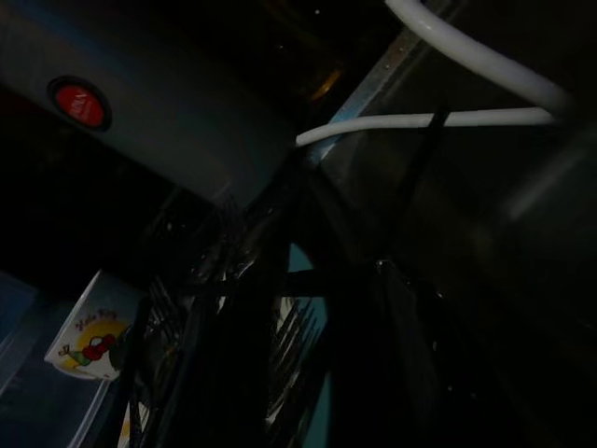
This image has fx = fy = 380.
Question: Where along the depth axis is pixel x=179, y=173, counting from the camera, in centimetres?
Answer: 33.8 cm

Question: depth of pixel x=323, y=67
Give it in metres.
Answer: 0.366 m

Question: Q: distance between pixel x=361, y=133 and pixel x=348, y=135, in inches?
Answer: 0.5 in

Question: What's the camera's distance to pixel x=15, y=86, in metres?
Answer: 0.291 m

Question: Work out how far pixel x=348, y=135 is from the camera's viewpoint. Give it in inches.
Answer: 13.5 in

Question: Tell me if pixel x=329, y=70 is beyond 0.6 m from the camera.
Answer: No

